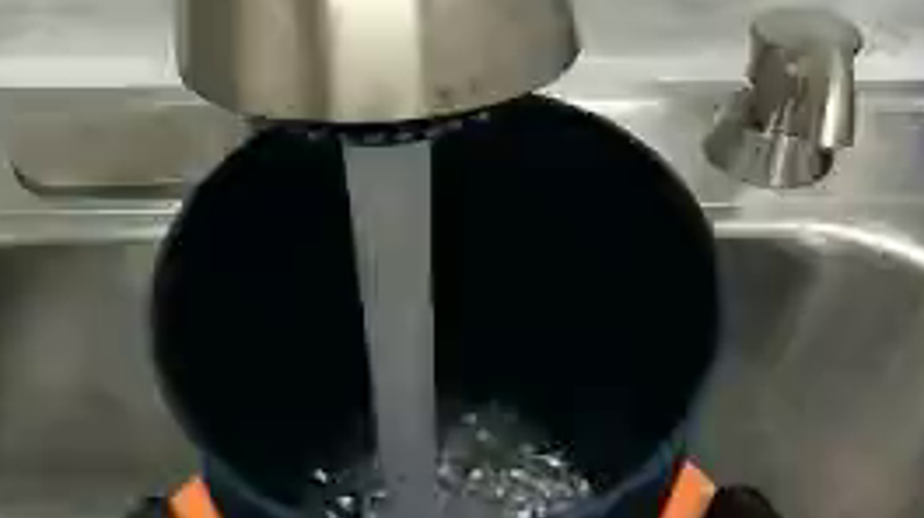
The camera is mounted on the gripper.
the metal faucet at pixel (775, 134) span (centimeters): 6.9
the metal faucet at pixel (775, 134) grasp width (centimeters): 4.3
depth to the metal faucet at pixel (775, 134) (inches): 13.4
